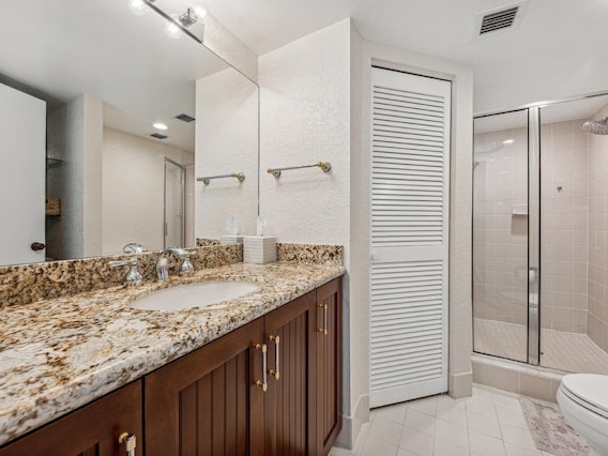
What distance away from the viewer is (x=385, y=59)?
161cm

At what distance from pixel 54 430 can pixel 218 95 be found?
154cm

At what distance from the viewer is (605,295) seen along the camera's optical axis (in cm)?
211

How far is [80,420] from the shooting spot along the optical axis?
0.39 metres

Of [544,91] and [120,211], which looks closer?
[120,211]

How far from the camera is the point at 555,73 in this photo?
1.86 meters

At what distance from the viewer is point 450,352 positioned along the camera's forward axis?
179 cm

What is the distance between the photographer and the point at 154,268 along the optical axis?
1.14m

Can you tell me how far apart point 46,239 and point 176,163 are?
611 millimetres

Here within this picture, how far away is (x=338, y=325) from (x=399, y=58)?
61.5 inches

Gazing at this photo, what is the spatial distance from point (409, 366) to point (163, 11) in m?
2.25

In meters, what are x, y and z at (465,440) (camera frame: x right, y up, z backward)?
(0.83, -1.09, -1.42)

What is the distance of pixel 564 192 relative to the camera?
2278 millimetres

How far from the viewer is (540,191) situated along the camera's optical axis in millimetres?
2113

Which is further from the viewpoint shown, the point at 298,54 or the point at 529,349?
the point at 529,349

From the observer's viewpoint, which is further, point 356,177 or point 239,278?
point 356,177

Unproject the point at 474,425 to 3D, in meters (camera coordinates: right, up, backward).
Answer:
(0.94, -1.09, -1.53)

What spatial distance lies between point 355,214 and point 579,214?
7.02 feet

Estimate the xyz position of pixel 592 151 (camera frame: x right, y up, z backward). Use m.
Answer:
(2.27, 0.60, -2.16)

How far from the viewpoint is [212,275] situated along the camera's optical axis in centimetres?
120

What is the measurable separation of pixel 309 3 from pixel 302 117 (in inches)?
19.8

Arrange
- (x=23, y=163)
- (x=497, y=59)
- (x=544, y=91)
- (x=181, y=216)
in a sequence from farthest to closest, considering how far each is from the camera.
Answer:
(x=544, y=91) > (x=497, y=59) > (x=181, y=216) > (x=23, y=163)

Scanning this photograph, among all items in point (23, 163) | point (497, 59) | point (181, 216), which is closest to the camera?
point (23, 163)
